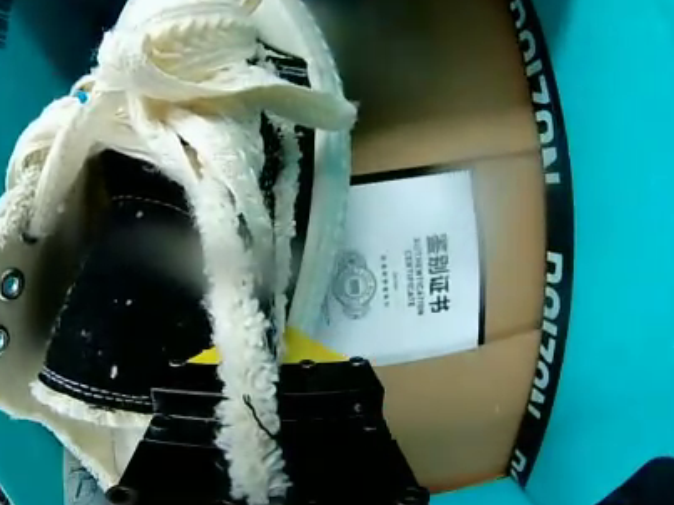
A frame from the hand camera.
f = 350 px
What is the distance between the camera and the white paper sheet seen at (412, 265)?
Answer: Looks like 20.4 centimetres.
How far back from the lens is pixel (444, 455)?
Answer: 22.5 centimetres, roughly.
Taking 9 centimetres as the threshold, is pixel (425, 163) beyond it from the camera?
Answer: Yes.
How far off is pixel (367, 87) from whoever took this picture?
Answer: 18.6 centimetres, roughly.
